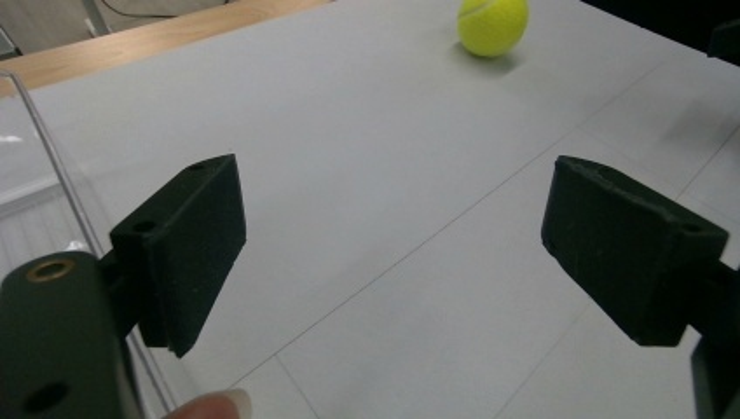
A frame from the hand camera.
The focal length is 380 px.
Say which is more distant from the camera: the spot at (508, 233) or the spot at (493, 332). The spot at (508, 233) is farther.
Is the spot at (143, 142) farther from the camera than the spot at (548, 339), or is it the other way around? I'd go with the spot at (143, 142).
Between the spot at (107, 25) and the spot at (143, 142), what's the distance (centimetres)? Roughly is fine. Somewhere around 168 cm.
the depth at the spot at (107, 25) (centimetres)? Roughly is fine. Estimated at 151 cm.
